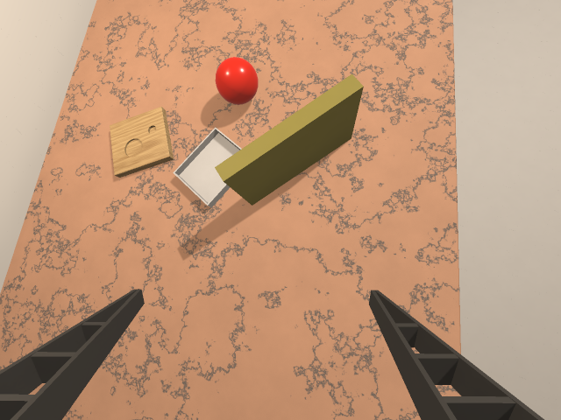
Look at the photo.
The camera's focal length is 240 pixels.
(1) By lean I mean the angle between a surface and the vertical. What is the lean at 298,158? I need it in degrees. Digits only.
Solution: 0
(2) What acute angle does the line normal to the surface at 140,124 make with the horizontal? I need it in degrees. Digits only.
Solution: 90
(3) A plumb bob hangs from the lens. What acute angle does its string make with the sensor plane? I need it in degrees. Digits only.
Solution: 74
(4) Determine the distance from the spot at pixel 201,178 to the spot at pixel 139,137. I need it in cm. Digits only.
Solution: 14
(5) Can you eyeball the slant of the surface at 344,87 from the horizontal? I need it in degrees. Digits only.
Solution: 0
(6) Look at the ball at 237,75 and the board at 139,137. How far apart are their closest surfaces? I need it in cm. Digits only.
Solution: 11
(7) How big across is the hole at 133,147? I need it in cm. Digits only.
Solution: 3
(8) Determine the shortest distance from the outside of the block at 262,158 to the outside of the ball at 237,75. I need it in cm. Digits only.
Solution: 12
